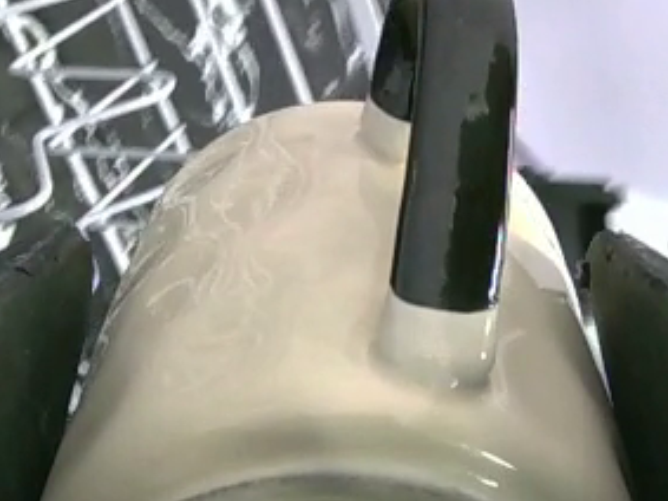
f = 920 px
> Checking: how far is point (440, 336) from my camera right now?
Around 0.103 meters.
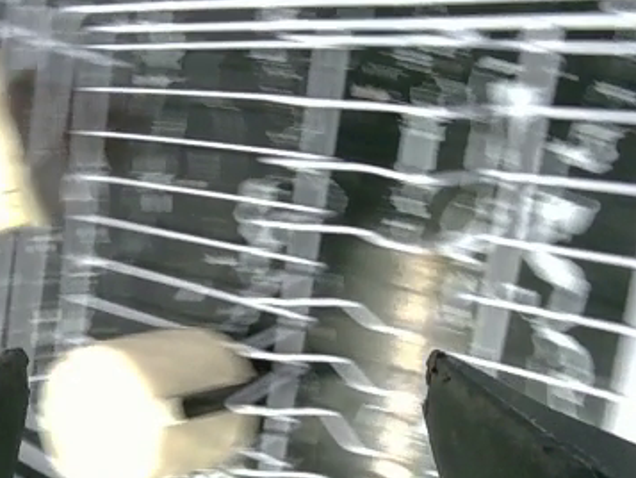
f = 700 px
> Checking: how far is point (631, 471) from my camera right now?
Around 0.086 meters.
